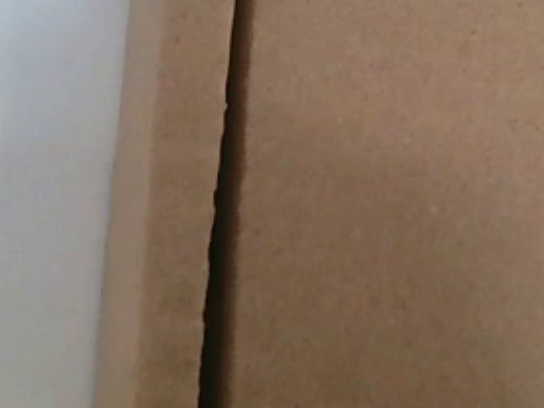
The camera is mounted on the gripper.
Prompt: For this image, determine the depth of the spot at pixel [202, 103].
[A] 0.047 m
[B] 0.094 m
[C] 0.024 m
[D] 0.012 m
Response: [B] 0.094 m

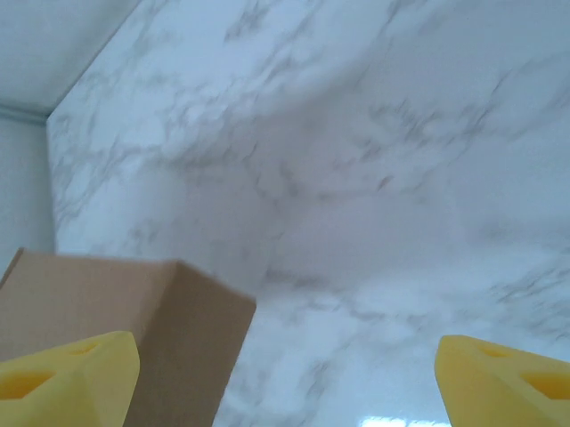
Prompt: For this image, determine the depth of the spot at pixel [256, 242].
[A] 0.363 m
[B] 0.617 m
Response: [A] 0.363 m

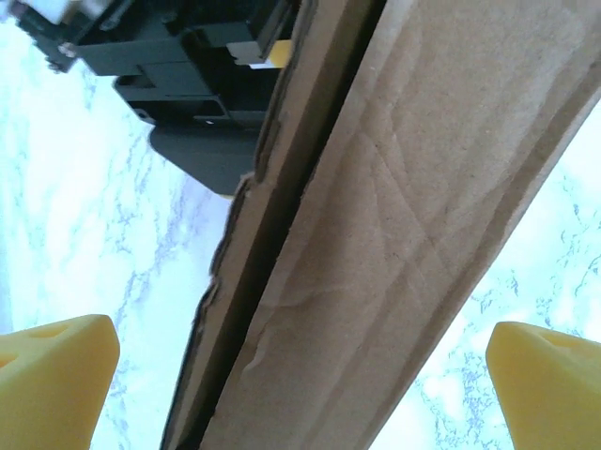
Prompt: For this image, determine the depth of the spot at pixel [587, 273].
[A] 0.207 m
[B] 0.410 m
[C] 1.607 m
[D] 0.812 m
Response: [A] 0.207 m

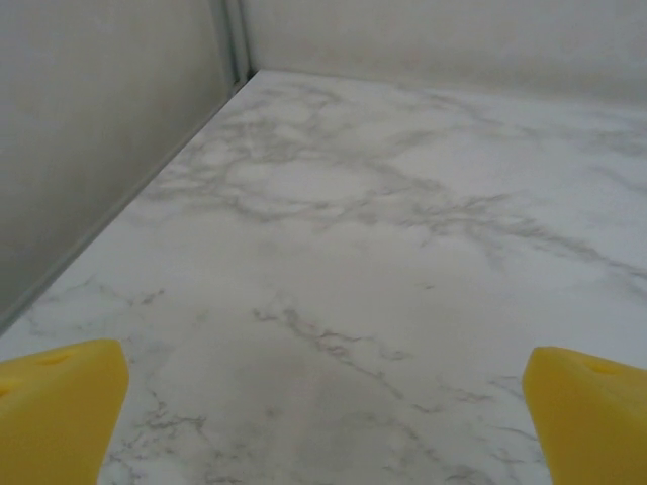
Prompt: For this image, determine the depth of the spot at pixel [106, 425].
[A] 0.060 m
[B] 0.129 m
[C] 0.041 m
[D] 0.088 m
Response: [D] 0.088 m

